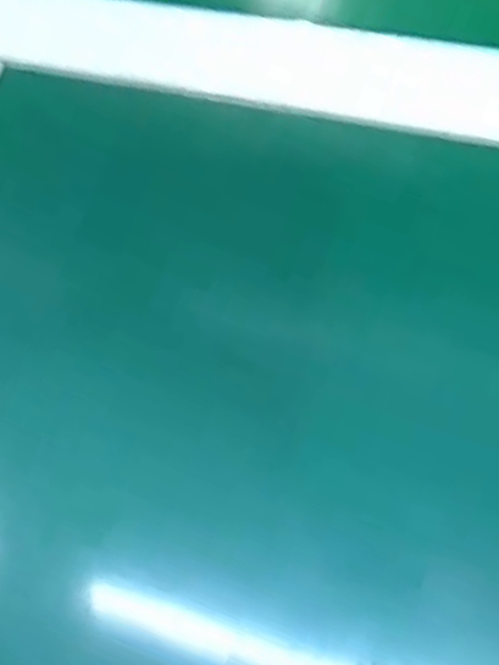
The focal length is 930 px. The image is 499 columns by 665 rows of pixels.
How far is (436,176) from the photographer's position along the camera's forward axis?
473 mm

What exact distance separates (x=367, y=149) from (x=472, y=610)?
233 millimetres

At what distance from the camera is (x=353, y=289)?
1.604 ft

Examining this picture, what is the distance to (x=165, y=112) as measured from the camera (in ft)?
1.52

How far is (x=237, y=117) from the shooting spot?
46.7 cm

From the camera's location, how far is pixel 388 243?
0.48 metres

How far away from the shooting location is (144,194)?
0.47 meters

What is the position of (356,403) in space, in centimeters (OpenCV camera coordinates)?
(5.6, 3.6, 49.4)

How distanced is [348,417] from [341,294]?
0.212ft

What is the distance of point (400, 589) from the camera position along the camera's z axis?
48.3 centimetres

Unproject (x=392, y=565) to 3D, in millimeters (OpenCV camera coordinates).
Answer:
(72, 118, 487)

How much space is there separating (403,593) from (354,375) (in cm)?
11.2

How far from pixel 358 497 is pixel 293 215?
0.492 ft

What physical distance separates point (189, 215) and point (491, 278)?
0.16 m

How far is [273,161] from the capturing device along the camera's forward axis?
18.71 inches

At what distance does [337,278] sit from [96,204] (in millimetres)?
131

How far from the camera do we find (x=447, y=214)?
476 millimetres

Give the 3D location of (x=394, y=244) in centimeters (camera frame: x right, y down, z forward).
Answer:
(7.5, -4.6, 48.3)
